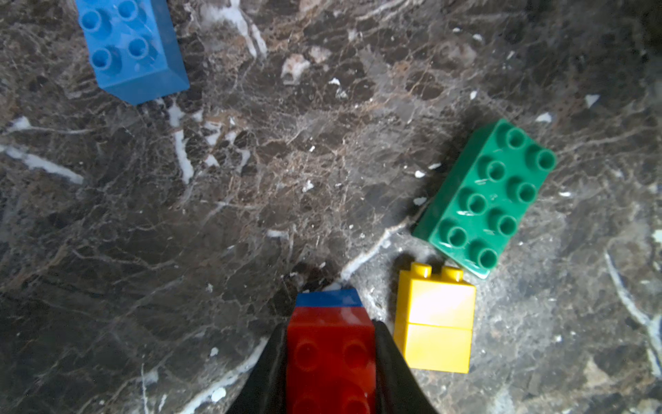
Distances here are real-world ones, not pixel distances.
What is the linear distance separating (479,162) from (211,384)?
0.551ft

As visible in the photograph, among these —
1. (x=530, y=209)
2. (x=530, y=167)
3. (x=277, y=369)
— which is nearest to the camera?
(x=277, y=369)

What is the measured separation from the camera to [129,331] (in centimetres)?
12.0

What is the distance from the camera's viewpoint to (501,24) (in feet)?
0.41

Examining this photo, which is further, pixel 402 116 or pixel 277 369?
pixel 402 116

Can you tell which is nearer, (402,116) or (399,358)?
(399,358)

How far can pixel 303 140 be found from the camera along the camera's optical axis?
0.12 meters

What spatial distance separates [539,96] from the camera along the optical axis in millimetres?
127

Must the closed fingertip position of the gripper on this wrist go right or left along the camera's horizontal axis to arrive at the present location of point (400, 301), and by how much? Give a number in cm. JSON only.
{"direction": "right", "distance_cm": 3.8}

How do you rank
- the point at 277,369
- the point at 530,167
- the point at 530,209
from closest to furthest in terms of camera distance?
the point at 277,369
the point at 530,167
the point at 530,209

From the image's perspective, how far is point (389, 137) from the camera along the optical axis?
12.4 cm

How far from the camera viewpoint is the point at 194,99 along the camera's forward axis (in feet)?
0.40

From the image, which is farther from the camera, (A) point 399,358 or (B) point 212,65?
(B) point 212,65

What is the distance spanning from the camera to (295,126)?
0.12 m

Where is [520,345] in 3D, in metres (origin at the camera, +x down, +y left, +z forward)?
(0.073, -0.106, 0.125)

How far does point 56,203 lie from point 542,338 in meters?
0.27

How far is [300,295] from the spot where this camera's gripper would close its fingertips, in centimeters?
2.6

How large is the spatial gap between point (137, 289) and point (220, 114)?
0.313 feet

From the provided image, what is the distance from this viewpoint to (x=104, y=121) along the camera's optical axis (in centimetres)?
12.1

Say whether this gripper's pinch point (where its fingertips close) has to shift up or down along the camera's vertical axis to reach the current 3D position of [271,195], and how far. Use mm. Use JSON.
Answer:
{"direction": "up", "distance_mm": 53}

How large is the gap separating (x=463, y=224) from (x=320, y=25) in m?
0.12

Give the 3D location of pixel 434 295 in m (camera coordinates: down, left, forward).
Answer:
(0.041, -0.051, 0.108)

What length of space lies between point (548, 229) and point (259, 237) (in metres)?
0.16

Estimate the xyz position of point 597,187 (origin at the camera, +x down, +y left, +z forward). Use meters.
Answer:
(-0.007, -0.149, 0.127)

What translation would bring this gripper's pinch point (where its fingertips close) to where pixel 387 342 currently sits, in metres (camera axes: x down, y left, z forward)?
(-0.005, -0.021, -0.016)

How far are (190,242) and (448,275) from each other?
13.2cm

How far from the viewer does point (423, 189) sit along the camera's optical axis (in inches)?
4.90
